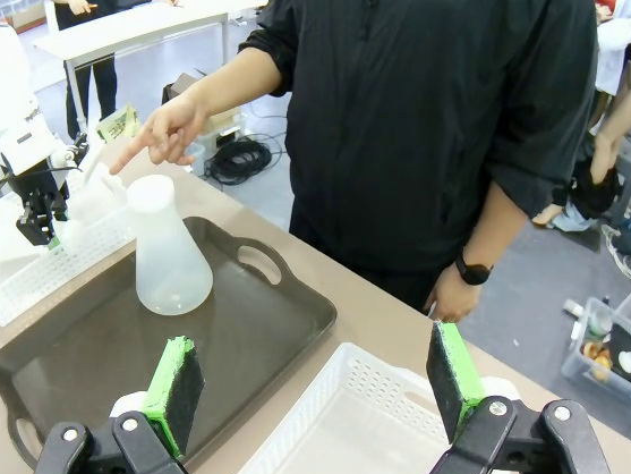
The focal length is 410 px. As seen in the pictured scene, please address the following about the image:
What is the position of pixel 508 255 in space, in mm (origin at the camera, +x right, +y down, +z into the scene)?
(962, 90, 1903)

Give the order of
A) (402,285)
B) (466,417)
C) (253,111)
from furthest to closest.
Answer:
(253,111) → (402,285) → (466,417)

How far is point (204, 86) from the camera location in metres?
0.576

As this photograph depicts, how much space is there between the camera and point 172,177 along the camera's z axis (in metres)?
0.729

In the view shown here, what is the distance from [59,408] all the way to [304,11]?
23.55 inches

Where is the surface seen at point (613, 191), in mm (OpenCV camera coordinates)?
(1590, -252, 1779)

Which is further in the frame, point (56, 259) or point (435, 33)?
point (56, 259)

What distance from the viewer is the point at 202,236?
1.991 feet

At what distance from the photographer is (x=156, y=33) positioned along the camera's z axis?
61.77 inches

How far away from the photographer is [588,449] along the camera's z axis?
0.068 metres

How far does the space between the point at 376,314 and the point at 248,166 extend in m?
1.869

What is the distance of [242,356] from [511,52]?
0.478 metres

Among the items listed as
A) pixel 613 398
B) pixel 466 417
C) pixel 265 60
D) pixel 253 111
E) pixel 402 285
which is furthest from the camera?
pixel 253 111

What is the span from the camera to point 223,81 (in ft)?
1.924

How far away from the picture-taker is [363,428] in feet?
1.367

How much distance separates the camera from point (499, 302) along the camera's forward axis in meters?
1.699

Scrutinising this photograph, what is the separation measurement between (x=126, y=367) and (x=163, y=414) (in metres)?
0.417

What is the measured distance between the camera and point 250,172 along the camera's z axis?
2.242 m

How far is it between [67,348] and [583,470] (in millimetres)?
552

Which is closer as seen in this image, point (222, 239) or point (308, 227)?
point (222, 239)

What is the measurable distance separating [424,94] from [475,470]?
1.495ft

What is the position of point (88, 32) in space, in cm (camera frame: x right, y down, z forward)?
(-107.3, -98.3, 158.1)

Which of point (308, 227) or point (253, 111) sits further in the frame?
point (253, 111)
